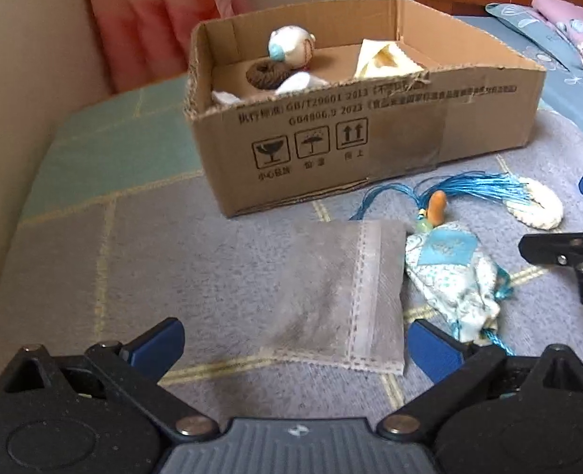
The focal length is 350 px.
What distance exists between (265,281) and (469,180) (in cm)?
15.2

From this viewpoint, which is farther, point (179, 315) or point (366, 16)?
point (366, 16)

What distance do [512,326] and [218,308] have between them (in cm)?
15.8

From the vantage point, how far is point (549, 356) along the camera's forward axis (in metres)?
0.075

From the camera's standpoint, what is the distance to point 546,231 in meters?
0.193

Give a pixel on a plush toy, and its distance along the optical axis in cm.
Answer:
[290,44], 30.4 cm

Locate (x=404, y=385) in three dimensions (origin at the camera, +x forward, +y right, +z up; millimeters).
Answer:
(147, 52, -68)

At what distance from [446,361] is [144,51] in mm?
745

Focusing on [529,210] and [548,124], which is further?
[548,124]

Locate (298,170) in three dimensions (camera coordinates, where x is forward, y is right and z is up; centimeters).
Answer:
(20.9, 0.4, 4.0)

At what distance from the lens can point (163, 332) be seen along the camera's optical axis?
0.381 ft

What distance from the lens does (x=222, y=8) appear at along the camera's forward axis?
0.629 metres

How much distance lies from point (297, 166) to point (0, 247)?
26.5 cm

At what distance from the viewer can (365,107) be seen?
0.610 feet

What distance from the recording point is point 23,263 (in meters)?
0.218

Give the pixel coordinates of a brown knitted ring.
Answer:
(267, 74)

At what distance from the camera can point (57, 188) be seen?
0.898 ft

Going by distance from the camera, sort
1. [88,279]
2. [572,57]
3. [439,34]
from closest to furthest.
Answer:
[88,279]
[439,34]
[572,57]

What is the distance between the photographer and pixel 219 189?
0.204m
